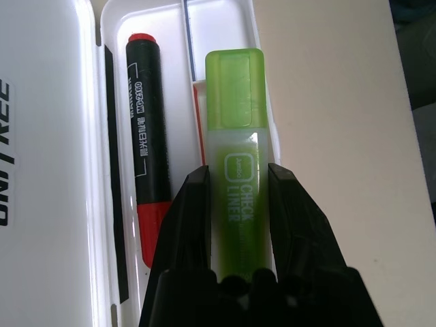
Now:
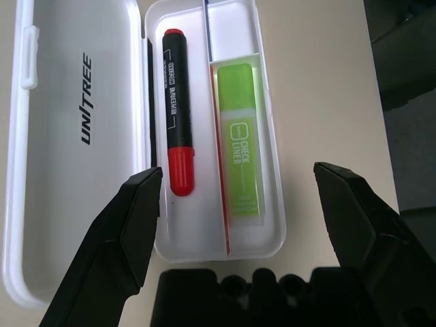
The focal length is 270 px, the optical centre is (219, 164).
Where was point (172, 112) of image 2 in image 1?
[142, 153]
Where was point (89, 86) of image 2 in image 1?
[6, 129]
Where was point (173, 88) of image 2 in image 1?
[142, 119]
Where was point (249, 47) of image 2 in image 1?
hidden
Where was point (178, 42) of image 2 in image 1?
[148, 52]
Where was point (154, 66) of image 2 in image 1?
[116, 84]
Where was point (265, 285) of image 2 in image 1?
on the gripper
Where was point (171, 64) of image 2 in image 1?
[138, 84]
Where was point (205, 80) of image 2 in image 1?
[186, 104]
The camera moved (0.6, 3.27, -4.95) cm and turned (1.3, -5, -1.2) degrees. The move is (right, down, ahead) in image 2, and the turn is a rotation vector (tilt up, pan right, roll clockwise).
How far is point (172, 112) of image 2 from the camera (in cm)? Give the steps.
Match in image 1: (142, 153)
Lens distortion: small
Without the rotation = (142, 153) rotated by (-1.3, 5, 1.2) degrees = (167, 158)
Parallax in y = 158 - 112 = 46 px
Pixels from centre = 158 - 164 = -6 px
Depth = (focal length * move down - pixels from centre * move ahead) / parallax = (270 * 3.27 - (-6) * (-4.95)) / 46 = (882.9 - 29.7) / 46 = 853.2 / 46 = 18.5 cm
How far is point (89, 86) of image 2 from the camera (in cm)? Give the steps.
Match in image 1: (6, 129)
Lens distortion: small
Without the rotation = (6, 129) rotated by (-1.3, 5, 1.2) degrees = (43, 133)
Parallax in y = 133 - 86 = 47 px
Pixels from centre = 133 - 164 = -31 px
Depth = (focal length * move down - pixels from centre * move ahead) / parallax = (270 * 3.27 - (-31) * (-4.95)) / 47 = (882.9 - 153.45) / 47 = 729.45 / 47 = 15.5 cm
